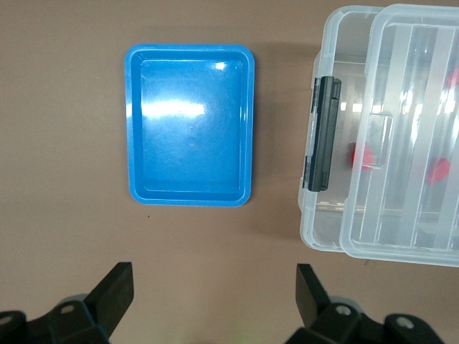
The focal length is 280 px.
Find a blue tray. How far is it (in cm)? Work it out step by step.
Position in the image: (190, 92)
Endpoints: (188, 204), (190, 45)
Apparent size = √((190 - 188)² + (204 - 45)²) = 159 px
Physical size ≈ 32.5 cm
Depth = focal length × physical size / apparent size = 280 × 32.5 / 159 = 57.2 cm
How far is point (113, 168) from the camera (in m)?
0.622
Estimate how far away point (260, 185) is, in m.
0.620
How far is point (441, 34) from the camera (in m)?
0.428
